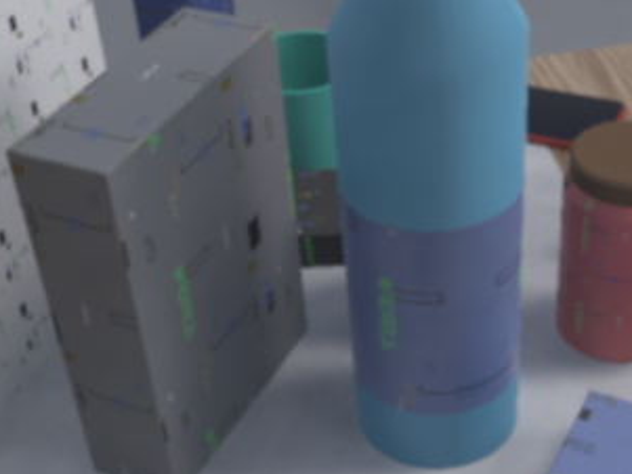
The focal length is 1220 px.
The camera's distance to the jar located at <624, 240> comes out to twenty-five inches.
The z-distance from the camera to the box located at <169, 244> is twenty-two inches.
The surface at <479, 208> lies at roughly twenty-one inches from the camera.
